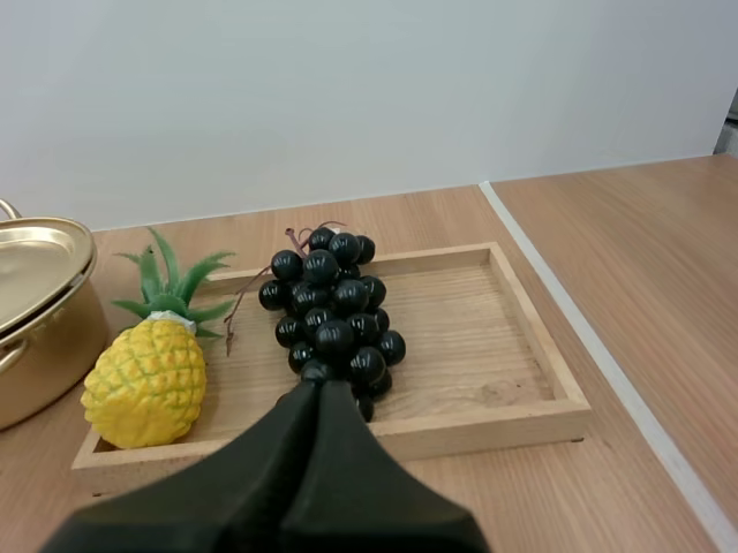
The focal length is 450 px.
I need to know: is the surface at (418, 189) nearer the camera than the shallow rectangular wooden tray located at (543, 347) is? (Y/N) N
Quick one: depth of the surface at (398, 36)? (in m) About 0.388m
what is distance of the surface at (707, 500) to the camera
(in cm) About 20.3cm
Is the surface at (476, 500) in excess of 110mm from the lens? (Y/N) Y
